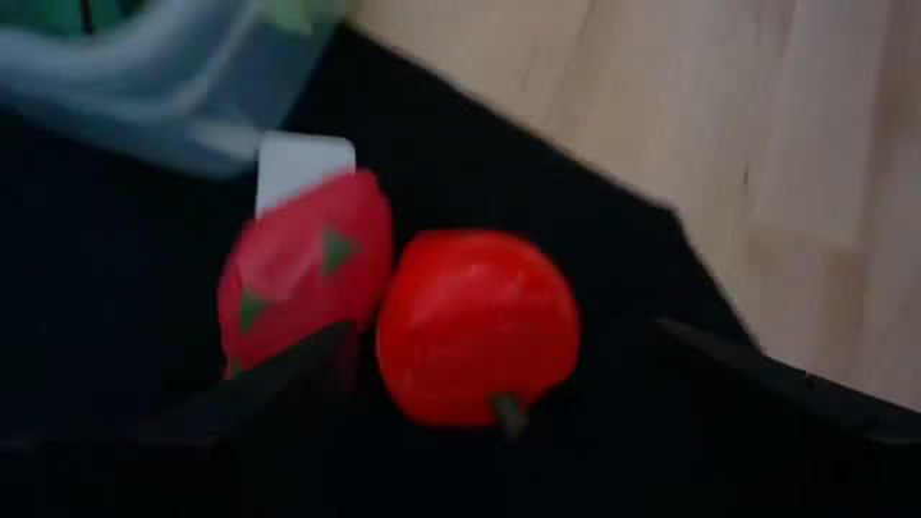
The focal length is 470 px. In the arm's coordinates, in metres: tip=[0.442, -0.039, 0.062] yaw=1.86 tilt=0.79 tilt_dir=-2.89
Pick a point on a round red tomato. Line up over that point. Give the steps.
Round red tomato: at (478, 327)
Spot straight below the gripper: (503, 353)
Gap right in the picture ≈ -0.006 m
Gap up in the picture ≈ 0.006 m
Picture right, in the arm's axes = (cos(yaw), sin(yaw)) = (cos(1.86), sin(1.86)) = (-0.285, 0.958)
Picture up, in the arm's axes = (-sin(yaw), cos(yaw)) = (-0.958, -0.285)
Move = gap right × picture right + gap up × picture up = -0.006 × (-0.285, 0.958) + 0.006 × (-0.958, -0.285) = (-0.004, -0.007) m
Goal = tip + move = (0.442, -0.039) + (-0.004, -0.007) = (0.438, -0.046) m
Length of the move = √((-0.004)² + (-0.007)²) = 0.008 m
Already lined up (within 0.02 m)? 0.008 < 0.02, so yes
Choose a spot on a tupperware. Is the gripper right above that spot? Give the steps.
Tupperware: at (159, 87)
Spot straight below the gripper: (503, 353)
Gap right in the picture ≈ -0.092 m
Gap up in the picture ≈ 0.064 m
Picture right, in the arm's axes = (cos(yaw), sin(yaw)) = (cos(1.86), sin(1.86)) = (-0.285, 0.958)
Picture up, in the arm's axes = (-sin(yaw), cos(yaw)) = (-0.958, -0.285)
Move = gap right × picture right + gap up × picture up = -0.092 × (-0.285, 0.958) + 0.064 × (-0.958, -0.285) = (-0.035, -0.106) m
Goal = tip + move = (0.442, -0.039) + (-0.035, -0.106) = (0.407, -0.145) m
Length of the move = √((-0.035)² + (-0.106)²) = 0.112 m
Lined up (within 0.02 m)? 0.112 ≥ 0.02, so no
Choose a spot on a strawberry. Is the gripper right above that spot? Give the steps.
Strawberry: at (302, 271)
Spot straight below the gripper: (503, 353)
Gap right in the picture ≈ -0.054 m
Gap up in the picture ≈ 0.022 m
Picture right, in the arm's axes = (cos(yaw), sin(yaw)) = (cos(1.86), sin(1.86)) = (-0.285, 0.958)
Picture up, in the arm's axes = (-sin(yaw), cos(yaw)) = (-0.958, -0.285)
Move = gap right × picture right + gap up × picture up = -0.054 × (-0.285, 0.958) + 0.022 × (-0.958, -0.285) = (-0.006, -0.058) m
Goal = tip + move = (0.442, -0.039) + (-0.006, -0.058) = (0.436, -0.097) m
Length of the move = √((-0.006)² + (-0.058)²) = 0.058 m
Lined up (within 0.02 m)? 0.058 ≥ 0.02, so no
